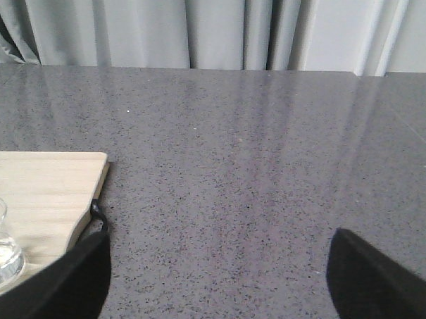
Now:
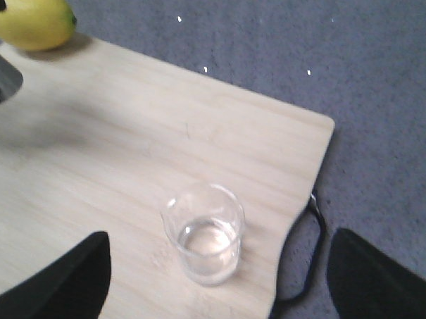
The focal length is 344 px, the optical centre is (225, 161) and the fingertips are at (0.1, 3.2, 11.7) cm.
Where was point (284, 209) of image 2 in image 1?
[67, 218]
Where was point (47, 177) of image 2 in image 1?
out of view
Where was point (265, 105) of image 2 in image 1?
[45, 157]
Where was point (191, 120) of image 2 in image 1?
out of view
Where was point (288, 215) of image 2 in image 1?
[71, 220]
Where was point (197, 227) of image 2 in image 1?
out of view
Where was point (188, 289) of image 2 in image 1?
out of view
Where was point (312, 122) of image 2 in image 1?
[88, 158]
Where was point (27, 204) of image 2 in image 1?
out of view
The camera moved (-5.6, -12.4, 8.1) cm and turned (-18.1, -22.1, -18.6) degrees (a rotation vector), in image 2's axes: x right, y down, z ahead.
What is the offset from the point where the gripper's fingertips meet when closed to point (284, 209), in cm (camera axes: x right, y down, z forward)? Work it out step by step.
Match in image 1: (67, 218)
Lens distortion: small
With the camera's turn undone = (67, 218) rotated by (18.1, 22.1, 18.6) degrees = (215, 80)
Shift in y = 80 - 209 = -129 px
Pixels from centre = 80 - 161 = -81 px
Depth = (focal length * move down - pixels from centre * move ahead) / shift = (344 * (-12.4) - (-81) * 8.1) / (-129) = (-4265.6 - (-656.1)) / (-129) = -3609.5 / (-129) = 28.0 cm
Right of the camera = (x - centre x) * depth / focal length = (284 - 225) * 28.0 / 344 = 4.8 cm
Down from the camera = (y - centre y) * depth / focal length = (209 - 161) * 28.0 / 344 = 3.9 cm
From the fingertips = (right, down, depth) - fingertips = (4.8, 3.9, 28.0) - (0.1, 3.2, 11.7) = (4.7, 0.7, 16.3) cm
Between the fingers? no
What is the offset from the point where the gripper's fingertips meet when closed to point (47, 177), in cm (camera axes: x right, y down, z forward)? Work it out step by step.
Match in image 1: out of view, so can't triangulate
Depth by eye ≈ 29.6 cm
Right of the camera ≈ -15.1 cm
Down from the camera ≈ 1.4 cm
From the fingertips = (right, down, depth) - fingertips = (-15.1, 1.4, 29.6) - (0.1, 3.2, 11.7) = (-15.2, -1.8, 17.9) cm
Between the fingers? no
